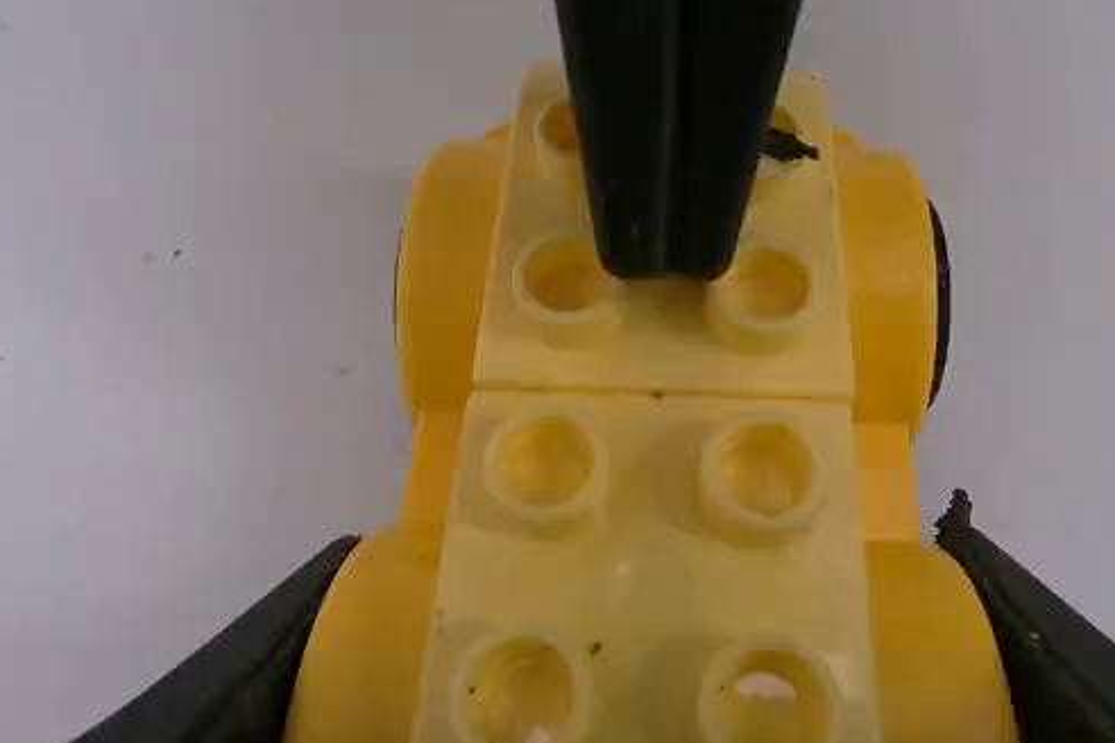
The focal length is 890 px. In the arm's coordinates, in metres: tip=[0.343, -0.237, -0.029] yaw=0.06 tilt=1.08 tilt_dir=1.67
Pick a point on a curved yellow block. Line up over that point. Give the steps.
Curved yellow block: at (950, 732)
Going straight down, the gripper lands at: (653, 580)
Error right in the image ≈ 0.022 m
Error up in the image ≈ -0.019 m
Image right, in the arm's axes = (cos(yaw), sin(yaw)) = (cos(0.06), sin(0.06)) = (0.998, 0.060)
Image up, in the arm's axes = (-sin(yaw), cos(yaw)) = (-0.060, 0.998)
Move = error right × image right + error up × image up = 0.022 × (0.998, 0.060) + (-0.019) × (-0.060, 0.998) = (0.023, -0.018) m
Target = tip + move = (0.343, -0.237) + (0.023, -0.018) = (0.366, -0.255) m
Distance to move = √(0.023² + (-0.018)²) = 0.029 m
Lined up to begin with (within 0.02 m)? 0.029 ≥ 0.02, so no
